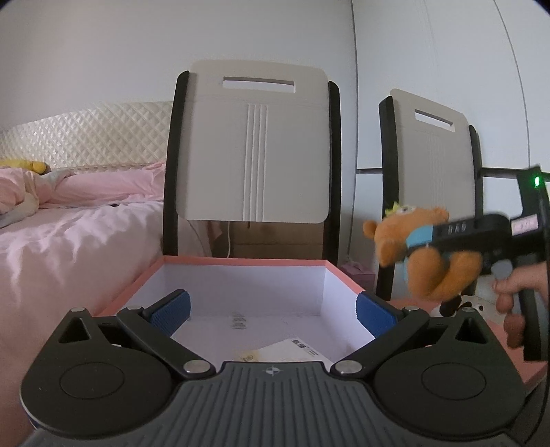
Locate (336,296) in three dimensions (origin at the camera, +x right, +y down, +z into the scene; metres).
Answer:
(0.105, 0.108, 0.410)

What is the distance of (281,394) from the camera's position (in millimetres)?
51

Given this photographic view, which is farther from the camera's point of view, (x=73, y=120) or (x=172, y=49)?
(x=172, y=49)

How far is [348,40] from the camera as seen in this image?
1.266 m

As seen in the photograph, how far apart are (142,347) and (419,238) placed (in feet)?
0.857

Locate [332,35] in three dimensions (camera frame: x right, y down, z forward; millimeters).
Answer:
(377, -1229, 1247)

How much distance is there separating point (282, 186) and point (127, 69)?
135.7 cm

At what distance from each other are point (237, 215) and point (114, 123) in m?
1.083

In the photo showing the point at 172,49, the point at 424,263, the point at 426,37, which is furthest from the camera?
the point at 172,49

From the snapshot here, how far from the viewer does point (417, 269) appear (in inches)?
9.20

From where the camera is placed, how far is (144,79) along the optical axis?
1.134 metres

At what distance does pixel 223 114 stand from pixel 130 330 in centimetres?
46.6

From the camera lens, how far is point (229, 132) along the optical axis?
0.464 metres

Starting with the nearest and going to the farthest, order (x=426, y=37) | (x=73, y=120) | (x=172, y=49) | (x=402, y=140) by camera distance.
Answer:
(x=402, y=140), (x=426, y=37), (x=73, y=120), (x=172, y=49)

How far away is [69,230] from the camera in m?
0.326

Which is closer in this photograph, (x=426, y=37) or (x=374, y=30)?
(x=426, y=37)

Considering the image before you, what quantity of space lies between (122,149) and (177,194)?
0.913 m

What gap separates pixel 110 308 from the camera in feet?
0.744

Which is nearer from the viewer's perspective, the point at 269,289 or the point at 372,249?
the point at 269,289

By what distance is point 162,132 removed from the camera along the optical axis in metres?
1.116

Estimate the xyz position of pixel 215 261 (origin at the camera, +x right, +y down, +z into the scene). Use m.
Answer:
(-0.102, 0.054, 0.447)

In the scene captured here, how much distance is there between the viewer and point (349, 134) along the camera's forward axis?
4.504 feet

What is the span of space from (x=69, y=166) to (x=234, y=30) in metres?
1.209
